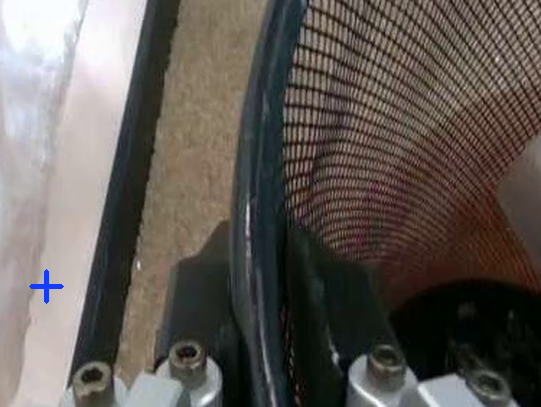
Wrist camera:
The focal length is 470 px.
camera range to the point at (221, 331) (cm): 9.8
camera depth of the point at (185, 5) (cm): 47.7
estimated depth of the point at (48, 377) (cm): 26.4
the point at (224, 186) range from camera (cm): 39.4
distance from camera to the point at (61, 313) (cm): 27.7
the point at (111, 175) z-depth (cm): 34.2
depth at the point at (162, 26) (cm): 43.6
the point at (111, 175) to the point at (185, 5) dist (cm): 19.2
